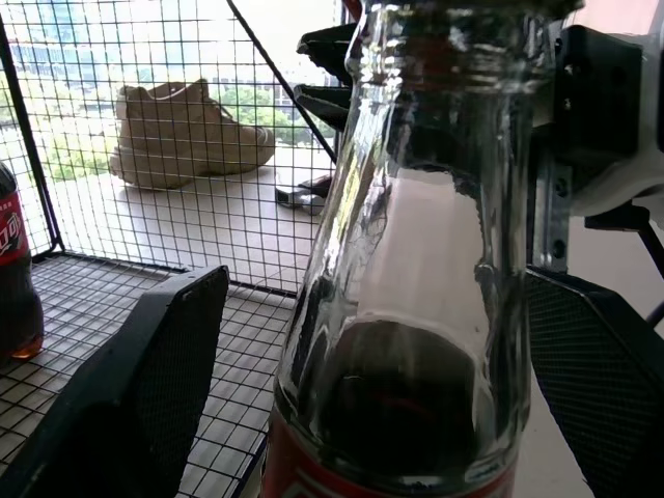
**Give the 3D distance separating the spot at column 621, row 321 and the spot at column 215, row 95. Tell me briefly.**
My estimate is 591 millimetres.

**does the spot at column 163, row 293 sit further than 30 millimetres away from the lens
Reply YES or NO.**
YES

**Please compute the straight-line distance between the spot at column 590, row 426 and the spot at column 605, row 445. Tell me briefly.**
Around 4 millimetres, point to point.

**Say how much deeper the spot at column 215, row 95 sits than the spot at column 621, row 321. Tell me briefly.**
By about 503 millimetres.

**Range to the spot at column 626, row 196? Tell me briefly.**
That's 153 millimetres.

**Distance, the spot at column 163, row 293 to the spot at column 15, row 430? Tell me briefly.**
Approximately 183 millimetres.

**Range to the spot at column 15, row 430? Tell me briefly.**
The camera is 190 millimetres from the spot at column 15, row 430.

